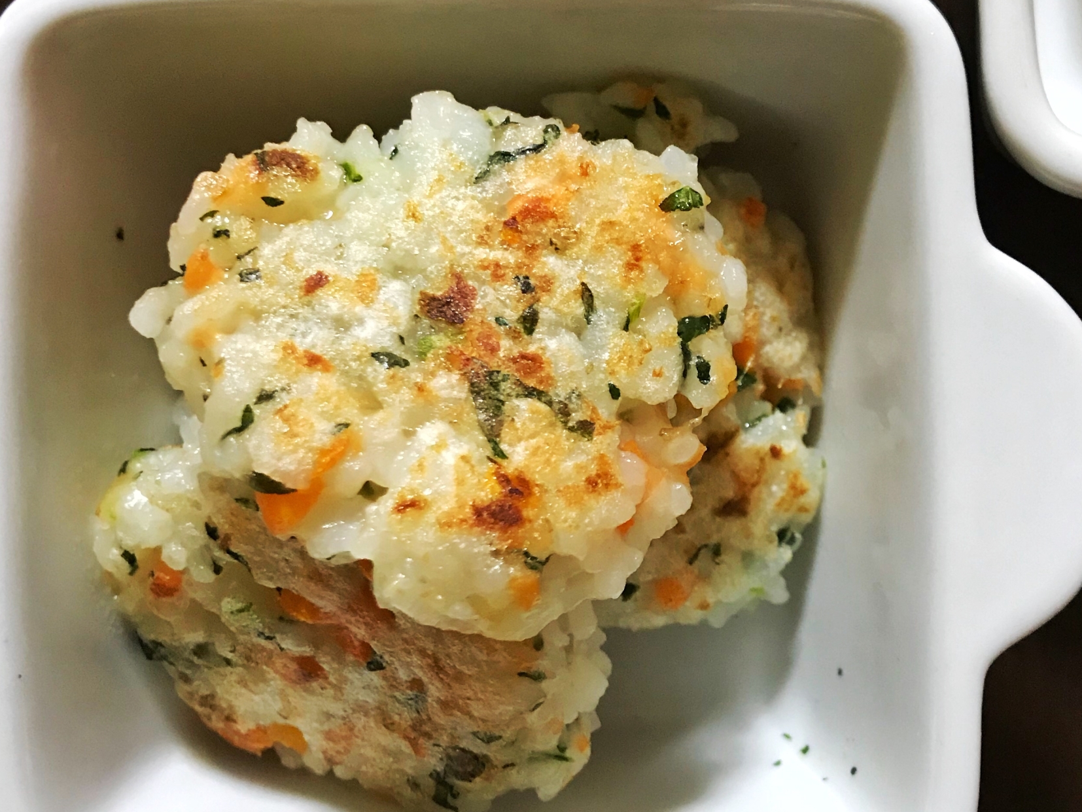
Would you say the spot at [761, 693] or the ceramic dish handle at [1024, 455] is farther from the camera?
Of the pair the spot at [761, 693] and the ceramic dish handle at [1024, 455], the one farther out is the spot at [761, 693].

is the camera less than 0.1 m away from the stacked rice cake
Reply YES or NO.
NO.

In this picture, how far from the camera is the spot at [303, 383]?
From the lens, the spot at [303, 383] is about 0.175 m away.

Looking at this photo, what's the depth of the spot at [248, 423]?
In camera coordinates, the spot at [248, 423] has a depth of 0.175 m.

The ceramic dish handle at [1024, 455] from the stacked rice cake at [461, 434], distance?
Measured point to point, the ceramic dish handle at [1024, 455] and the stacked rice cake at [461, 434] are 0.057 m apart.

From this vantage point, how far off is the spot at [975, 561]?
From where the picture was taken, the spot at [975, 561] is about 0.184 m away.

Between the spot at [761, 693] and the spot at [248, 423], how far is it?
The spot at [248, 423] and the spot at [761, 693] sit about 0.075 m from each other.

